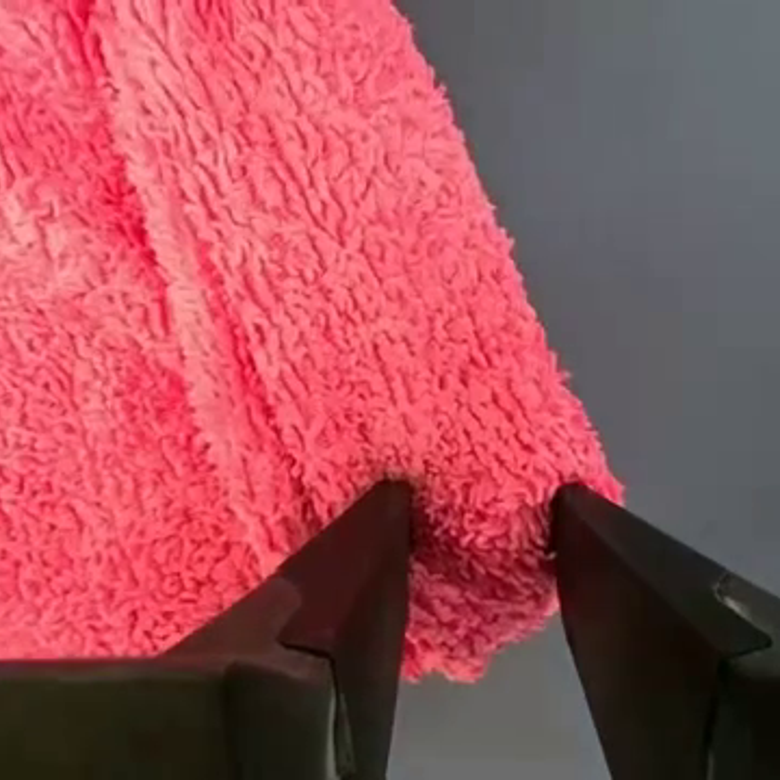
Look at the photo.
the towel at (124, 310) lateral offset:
left by 5.4 cm
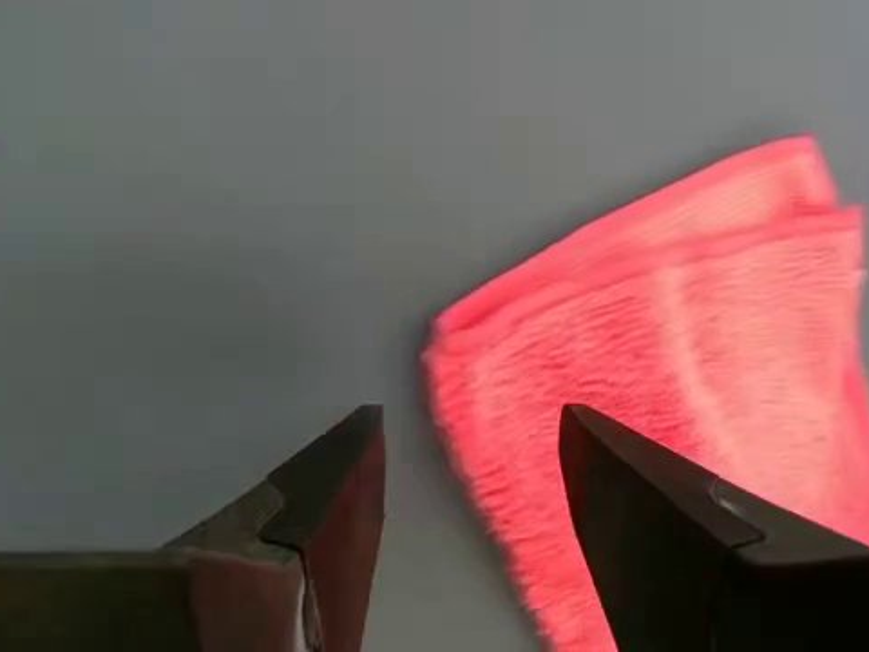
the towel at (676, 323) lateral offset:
right by 6.0 cm
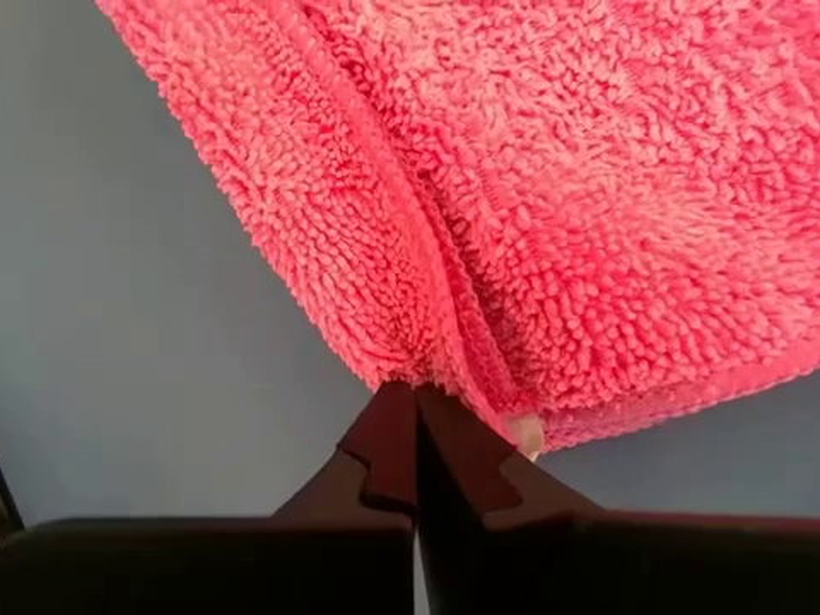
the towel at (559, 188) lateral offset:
right by 2.5 cm
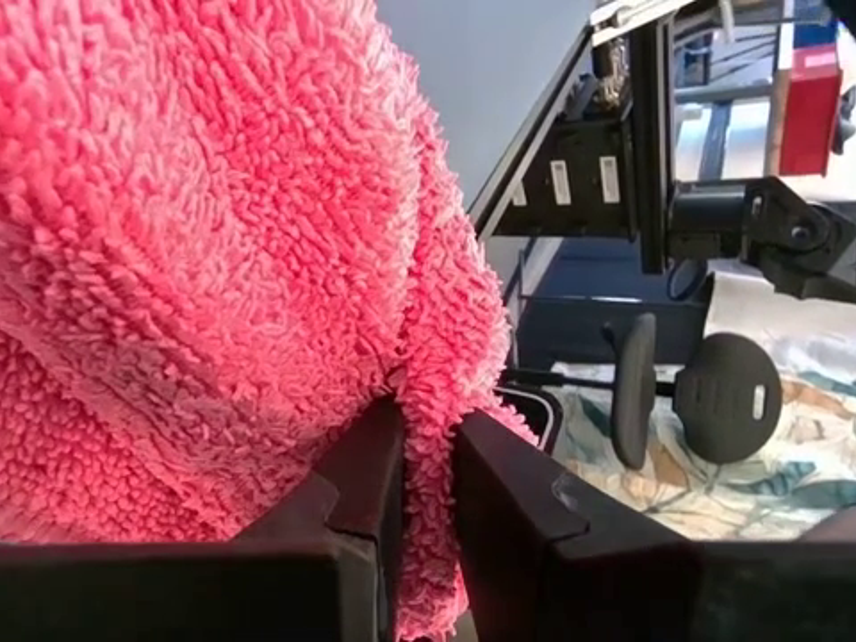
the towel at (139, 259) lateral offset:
left by 3.9 cm
